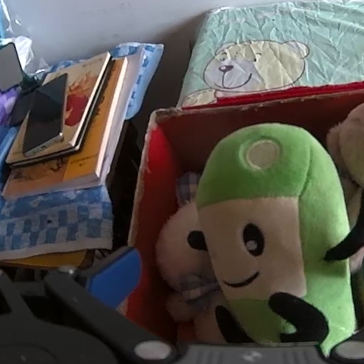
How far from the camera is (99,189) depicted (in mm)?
417

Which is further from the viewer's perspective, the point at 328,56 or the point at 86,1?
the point at 86,1

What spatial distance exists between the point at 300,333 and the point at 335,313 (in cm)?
2.5

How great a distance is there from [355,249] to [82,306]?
10.5cm

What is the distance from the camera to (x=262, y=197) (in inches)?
5.35

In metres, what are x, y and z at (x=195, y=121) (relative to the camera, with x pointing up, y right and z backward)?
(0.045, 0.009, -0.253)

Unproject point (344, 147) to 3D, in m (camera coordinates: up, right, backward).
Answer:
(0.018, 0.085, -0.164)

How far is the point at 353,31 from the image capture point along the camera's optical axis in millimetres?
446

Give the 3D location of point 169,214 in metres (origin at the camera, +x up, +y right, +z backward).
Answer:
(-0.025, -0.010, -0.259)

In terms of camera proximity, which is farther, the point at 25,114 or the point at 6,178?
the point at 25,114

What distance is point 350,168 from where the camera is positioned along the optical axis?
0.163 metres

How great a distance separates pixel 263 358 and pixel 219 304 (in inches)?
5.66

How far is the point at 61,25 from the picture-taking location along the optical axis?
26.00 inches

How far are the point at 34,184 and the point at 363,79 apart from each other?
1.547 feet

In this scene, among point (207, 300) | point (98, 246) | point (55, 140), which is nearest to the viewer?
point (207, 300)

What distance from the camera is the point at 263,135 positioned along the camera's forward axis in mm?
147

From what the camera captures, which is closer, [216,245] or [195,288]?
[216,245]

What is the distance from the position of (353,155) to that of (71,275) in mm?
142

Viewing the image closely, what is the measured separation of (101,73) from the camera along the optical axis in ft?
1.726

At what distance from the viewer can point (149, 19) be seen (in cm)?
63.0

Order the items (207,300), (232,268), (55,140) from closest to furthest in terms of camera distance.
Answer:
1. (232,268)
2. (207,300)
3. (55,140)

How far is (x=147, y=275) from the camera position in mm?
207

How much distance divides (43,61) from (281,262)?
71.7 centimetres
